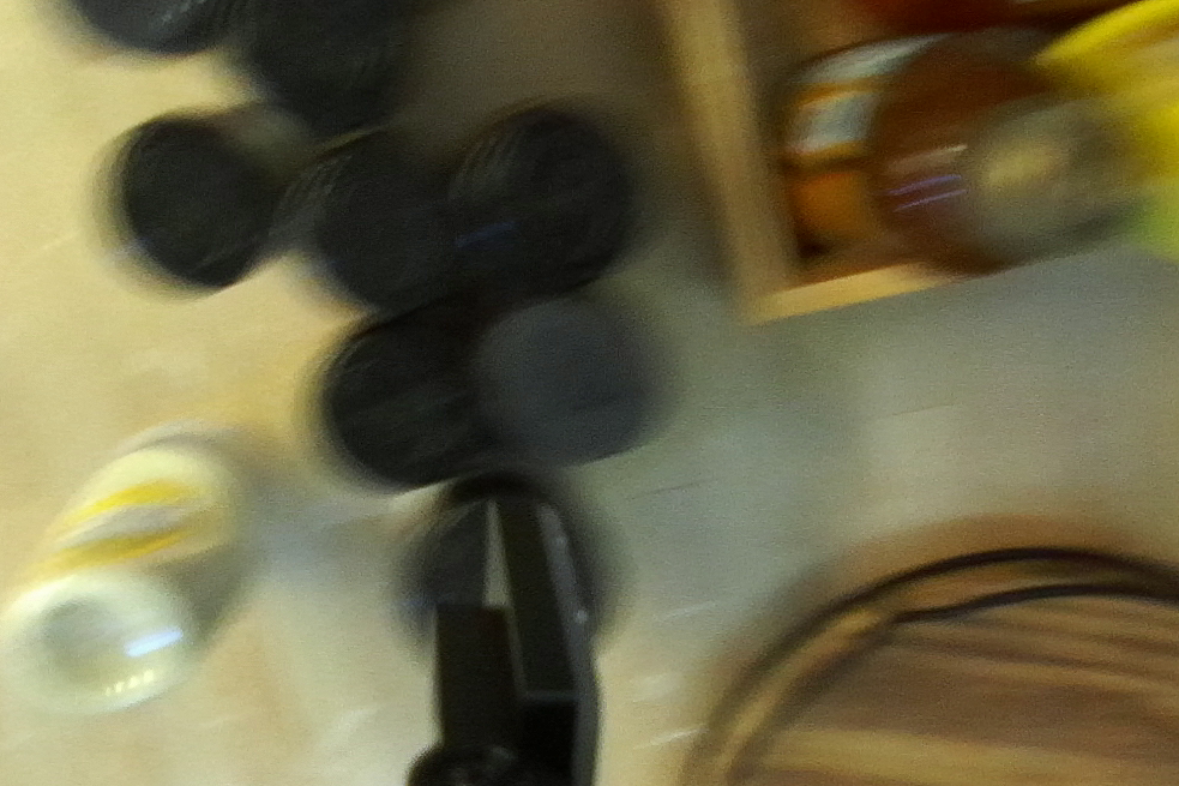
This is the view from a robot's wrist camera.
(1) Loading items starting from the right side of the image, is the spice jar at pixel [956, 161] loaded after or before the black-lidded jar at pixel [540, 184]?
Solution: before
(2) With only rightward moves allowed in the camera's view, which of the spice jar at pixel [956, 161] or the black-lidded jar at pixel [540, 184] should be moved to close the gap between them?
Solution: the black-lidded jar
